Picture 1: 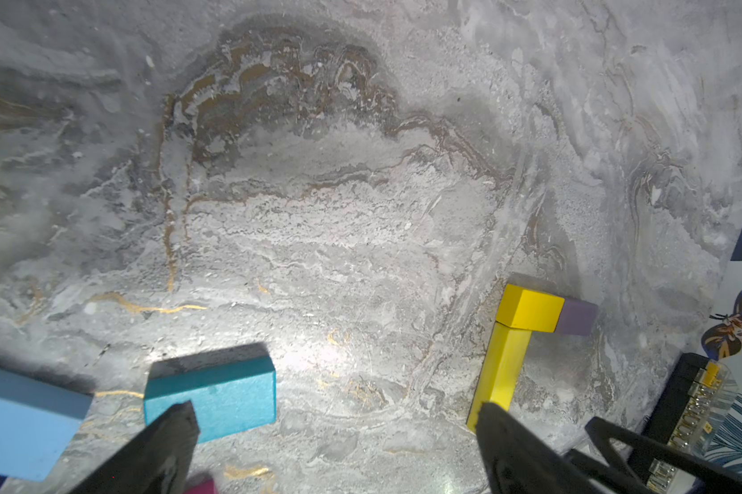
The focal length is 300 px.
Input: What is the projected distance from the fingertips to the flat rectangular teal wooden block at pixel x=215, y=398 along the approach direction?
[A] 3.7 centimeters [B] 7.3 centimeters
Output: A
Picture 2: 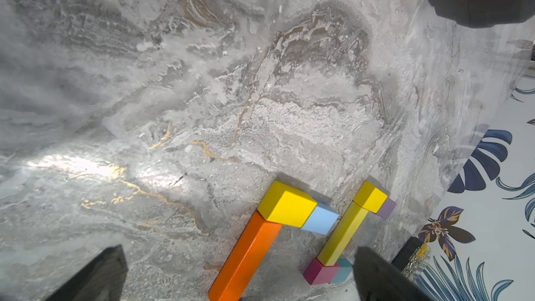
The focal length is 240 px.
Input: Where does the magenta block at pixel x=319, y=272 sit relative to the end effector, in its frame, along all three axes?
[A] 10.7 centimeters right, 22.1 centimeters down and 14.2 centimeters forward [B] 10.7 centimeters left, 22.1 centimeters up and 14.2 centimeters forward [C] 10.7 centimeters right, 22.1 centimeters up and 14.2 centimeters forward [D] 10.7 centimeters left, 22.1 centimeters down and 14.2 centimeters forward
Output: A
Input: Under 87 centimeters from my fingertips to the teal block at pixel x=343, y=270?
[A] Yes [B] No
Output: A
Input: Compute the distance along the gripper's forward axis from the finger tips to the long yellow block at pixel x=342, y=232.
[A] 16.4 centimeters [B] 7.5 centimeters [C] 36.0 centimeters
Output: A
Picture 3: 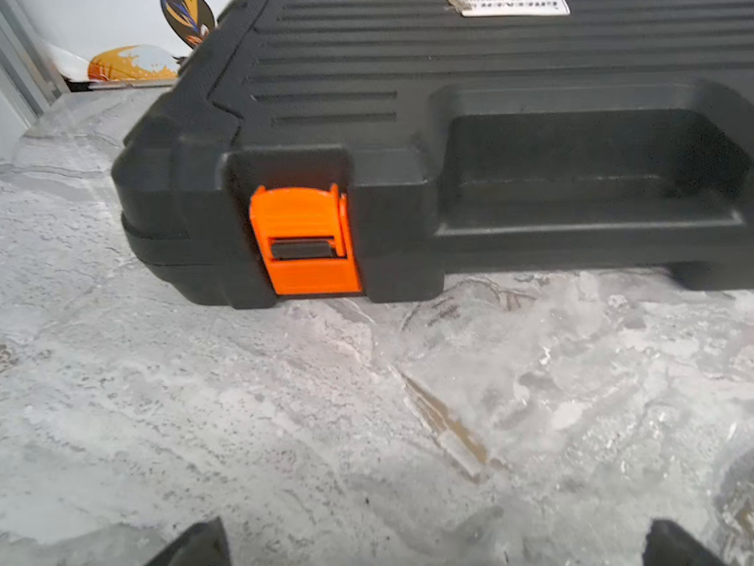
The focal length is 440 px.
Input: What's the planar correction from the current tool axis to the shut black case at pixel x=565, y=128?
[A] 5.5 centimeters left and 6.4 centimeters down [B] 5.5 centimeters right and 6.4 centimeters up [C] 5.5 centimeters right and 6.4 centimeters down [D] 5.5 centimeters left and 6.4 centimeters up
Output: B
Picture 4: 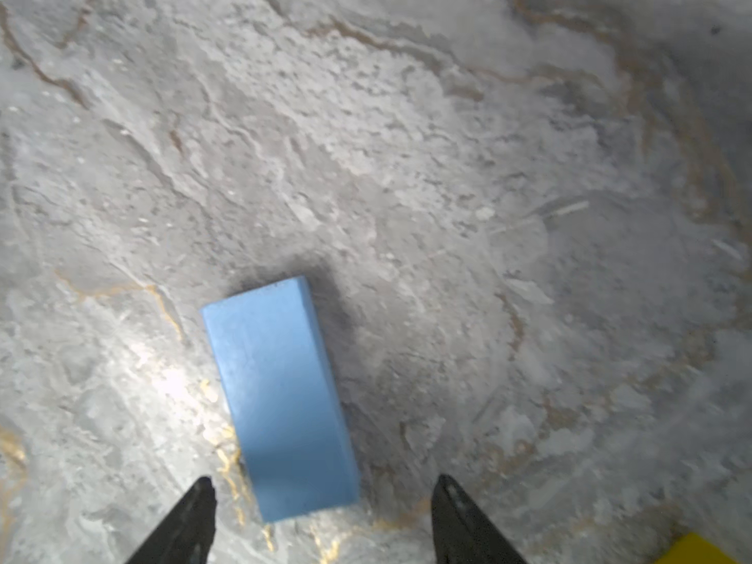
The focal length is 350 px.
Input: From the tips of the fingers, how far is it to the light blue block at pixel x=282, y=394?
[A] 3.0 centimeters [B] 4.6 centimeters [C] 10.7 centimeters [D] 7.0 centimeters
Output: A
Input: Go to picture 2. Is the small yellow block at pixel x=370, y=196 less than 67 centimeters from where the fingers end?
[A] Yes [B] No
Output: A
